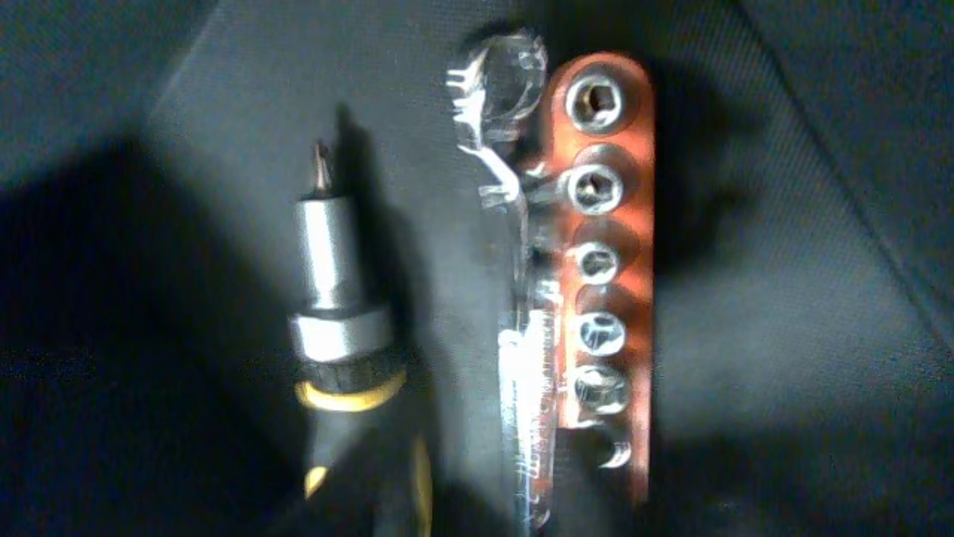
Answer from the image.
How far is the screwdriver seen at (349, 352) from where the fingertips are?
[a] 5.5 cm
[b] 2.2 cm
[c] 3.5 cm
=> c
